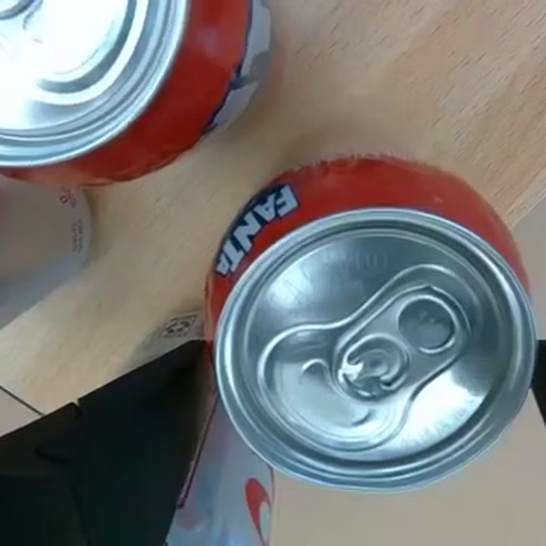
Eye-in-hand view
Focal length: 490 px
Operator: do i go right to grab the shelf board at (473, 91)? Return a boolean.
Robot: true
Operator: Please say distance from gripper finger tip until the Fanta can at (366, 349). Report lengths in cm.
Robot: 2.2cm
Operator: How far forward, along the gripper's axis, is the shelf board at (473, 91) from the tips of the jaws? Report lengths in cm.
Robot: 10.4cm
